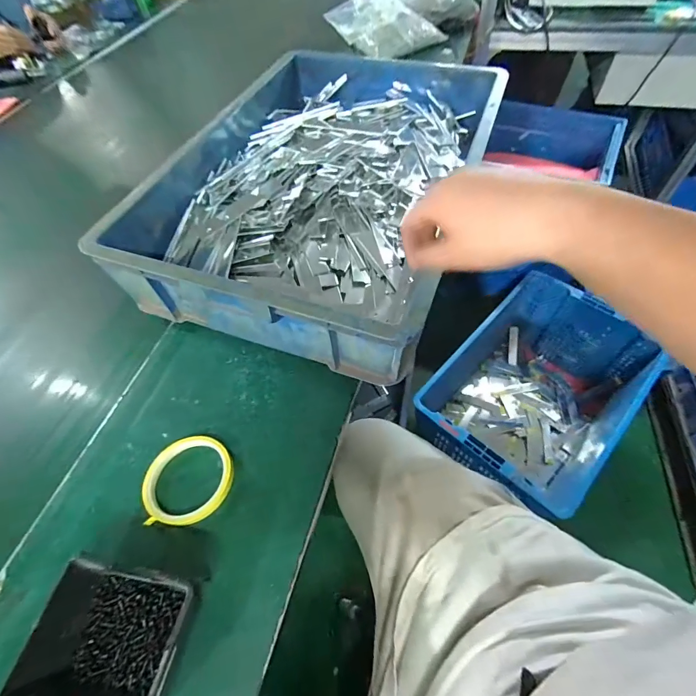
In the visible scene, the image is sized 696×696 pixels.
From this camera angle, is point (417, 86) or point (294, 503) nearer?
point (294, 503)

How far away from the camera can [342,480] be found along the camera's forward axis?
619 mm

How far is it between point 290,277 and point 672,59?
52.30 inches

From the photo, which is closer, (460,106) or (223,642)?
(223,642)

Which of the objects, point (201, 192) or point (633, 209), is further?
point (201, 192)

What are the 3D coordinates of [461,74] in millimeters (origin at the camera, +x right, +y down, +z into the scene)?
(202, -486, 666)

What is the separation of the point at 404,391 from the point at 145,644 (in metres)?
0.902

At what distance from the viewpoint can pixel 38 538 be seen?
0.391 metres

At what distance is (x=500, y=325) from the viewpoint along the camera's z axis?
1304 mm

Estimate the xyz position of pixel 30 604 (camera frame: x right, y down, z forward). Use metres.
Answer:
(-0.308, 0.249, 0.365)

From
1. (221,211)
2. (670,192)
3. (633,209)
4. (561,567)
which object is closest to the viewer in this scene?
(633,209)

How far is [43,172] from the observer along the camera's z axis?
91.8 cm

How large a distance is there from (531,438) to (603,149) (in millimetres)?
900

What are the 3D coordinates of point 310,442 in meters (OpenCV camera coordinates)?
(-0.044, 0.110, 0.437)

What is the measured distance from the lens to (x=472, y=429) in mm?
1159

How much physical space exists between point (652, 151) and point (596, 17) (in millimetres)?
779

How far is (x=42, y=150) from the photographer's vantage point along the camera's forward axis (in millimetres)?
954

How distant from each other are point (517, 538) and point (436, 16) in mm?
1301

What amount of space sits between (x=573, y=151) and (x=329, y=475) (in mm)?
1323

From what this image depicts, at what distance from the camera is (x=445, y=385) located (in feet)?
4.073

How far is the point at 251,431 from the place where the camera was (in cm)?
45.0

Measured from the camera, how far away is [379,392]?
4.197ft

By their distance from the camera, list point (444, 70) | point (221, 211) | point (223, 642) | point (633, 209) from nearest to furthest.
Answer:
point (633, 209) < point (223, 642) < point (221, 211) < point (444, 70)
